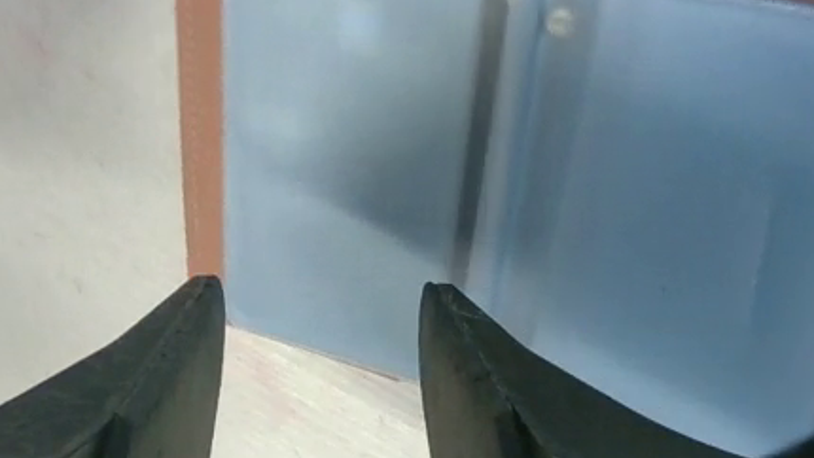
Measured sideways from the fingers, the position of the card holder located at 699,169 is 3 inches to the right.
